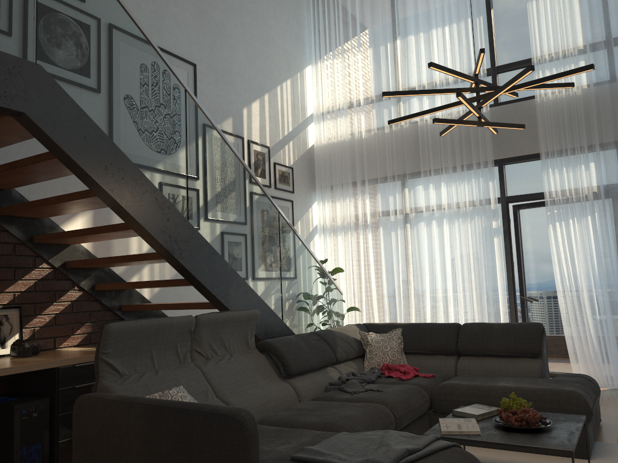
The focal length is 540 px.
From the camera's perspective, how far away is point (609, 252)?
528cm

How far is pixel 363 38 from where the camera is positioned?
22.6ft

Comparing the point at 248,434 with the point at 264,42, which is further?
the point at 264,42

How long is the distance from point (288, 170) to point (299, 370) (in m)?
3.50

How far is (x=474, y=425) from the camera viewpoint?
9.17 feet

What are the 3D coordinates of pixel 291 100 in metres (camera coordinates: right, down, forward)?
(-0.22, -1.71, 6.96)

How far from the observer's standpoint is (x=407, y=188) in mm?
6604

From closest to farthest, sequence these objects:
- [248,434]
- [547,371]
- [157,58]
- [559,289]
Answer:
[248,434]
[157,58]
[547,371]
[559,289]

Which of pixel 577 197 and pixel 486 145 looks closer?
pixel 577 197

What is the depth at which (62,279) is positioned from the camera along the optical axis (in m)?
3.97

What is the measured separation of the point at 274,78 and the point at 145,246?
3.03m

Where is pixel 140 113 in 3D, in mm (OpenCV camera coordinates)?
(-1015, -712, 3231)

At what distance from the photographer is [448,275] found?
6.28 metres

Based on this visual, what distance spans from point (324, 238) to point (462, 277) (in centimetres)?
188

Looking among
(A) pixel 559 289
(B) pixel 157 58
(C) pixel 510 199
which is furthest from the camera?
(C) pixel 510 199

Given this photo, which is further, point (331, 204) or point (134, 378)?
point (331, 204)

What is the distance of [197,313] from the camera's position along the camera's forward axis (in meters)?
5.13

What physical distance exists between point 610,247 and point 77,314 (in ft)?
16.1

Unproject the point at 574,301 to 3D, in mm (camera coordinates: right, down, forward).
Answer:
(2636, 699, 5319)

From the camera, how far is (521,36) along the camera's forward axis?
6.19 meters

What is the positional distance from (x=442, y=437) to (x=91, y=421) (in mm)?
1706

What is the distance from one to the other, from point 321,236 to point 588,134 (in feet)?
10.8

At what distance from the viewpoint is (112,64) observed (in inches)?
121
